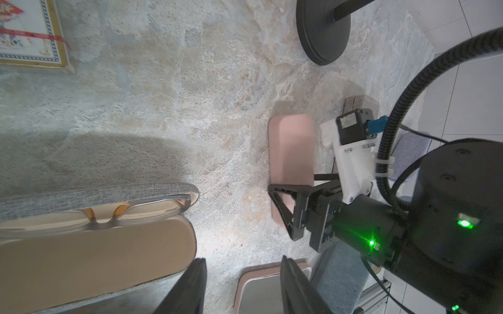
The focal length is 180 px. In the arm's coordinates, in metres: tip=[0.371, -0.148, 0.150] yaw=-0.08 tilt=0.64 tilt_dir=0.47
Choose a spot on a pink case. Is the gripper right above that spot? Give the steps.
Pink case: pixel (289, 146)
Going straight down, the gripper lands at: (190, 204)
Offset right in the picture ≈ 0.136 m
Offset up in the picture ≈ 0.050 m
Picture right, in the arm's axes = (cos(yaw), sin(yaw)) = (cos(-0.08), sin(-0.08)) = (0.997, -0.080)
Picture up, in the arm's axes = (-sin(yaw), cos(yaw)) = (0.080, 0.997)
Move = offset right × picture right + offset up × picture up = 0.136 × (0.997, -0.080) + 0.050 × (0.080, 0.997) = (0.140, 0.039) m
New position = tip + move = (0.371, -0.148) + (0.140, 0.039) = (0.511, -0.109) m
Length of the move = √(0.140² + 0.039²) = 0.145 m
Lined up (within 0.02 m)? 0.145 ≥ 0.02, so no
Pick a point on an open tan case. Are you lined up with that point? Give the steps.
Open tan case: pixel (95, 257)
Going straight down, the gripper lands at: (190, 204)
Offset right in the picture ≈ -0.082 m
Offset up in the picture ≈ -0.037 m
Picture right, in the arm's axes = (cos(yaw), sin(yaw)) = (cos(-0.08), sin(-0.08)) = (0.997, -0.080)
Picture up, in the arm's axes = (-sin(yaw), cos(yaw)) = (0.080, 0.997)
Move = offset right × picture right + offset up × picture up = -0.082 × (0.997, -0.080) + (-0.037) × (0.080, 0.997) = (-0.085, -0.030) m
New position = tip + move = (0.371, -0.148) + (-0.085, -0.030) = (0.286, -0.178) m
Length of the move = √((-0.085)² + (-0.030)²) = 0.090 m
Lined up (within 0.02 m)? 0.090 ≥ 0.02, so no
